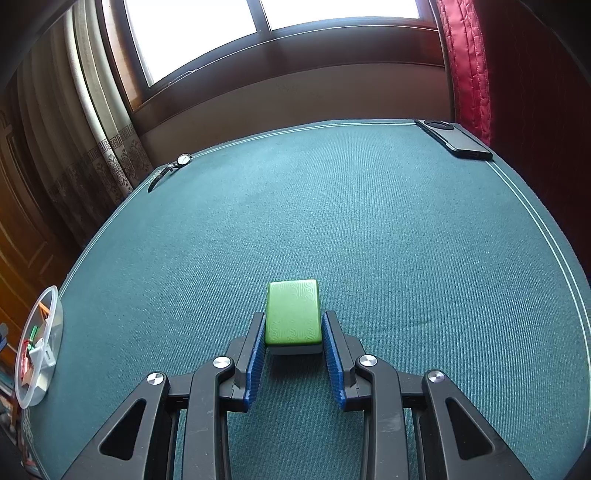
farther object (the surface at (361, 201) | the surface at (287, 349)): the surface at (361, 201)
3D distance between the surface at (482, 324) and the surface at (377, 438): 110 mm
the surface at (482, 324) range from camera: 100 mm
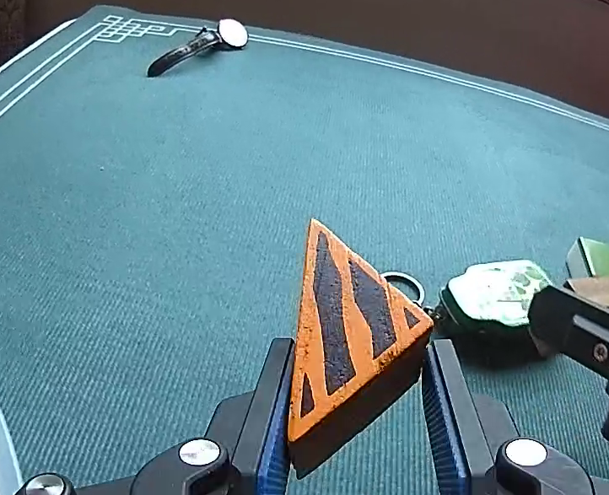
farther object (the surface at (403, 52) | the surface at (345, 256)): the surface at (403, 52)
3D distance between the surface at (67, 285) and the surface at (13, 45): 675 mm
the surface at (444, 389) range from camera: 94 mm
